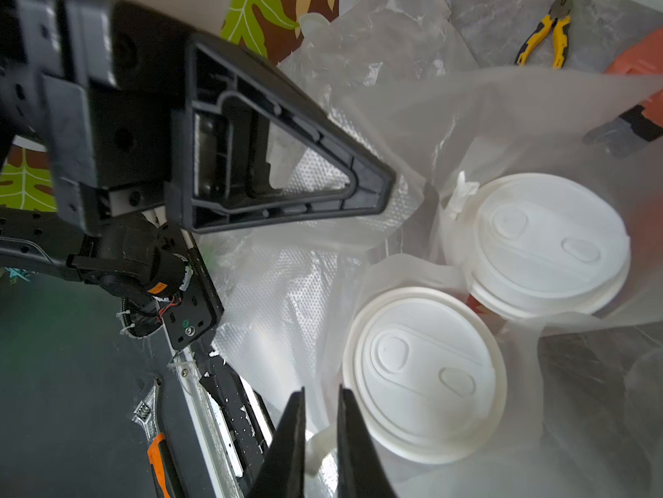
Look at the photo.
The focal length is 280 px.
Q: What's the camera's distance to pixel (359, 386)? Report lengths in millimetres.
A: I'd estimate 158 mm.
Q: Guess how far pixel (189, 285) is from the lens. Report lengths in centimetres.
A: 40.9 cm from the camera.
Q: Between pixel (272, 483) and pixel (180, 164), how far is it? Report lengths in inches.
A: Approximately 3.9 in.
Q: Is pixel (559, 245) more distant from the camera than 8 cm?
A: Yes.
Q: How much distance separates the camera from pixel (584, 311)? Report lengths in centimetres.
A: 15.8 cm, roughly.
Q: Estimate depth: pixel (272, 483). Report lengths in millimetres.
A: Looks like 63 mm.
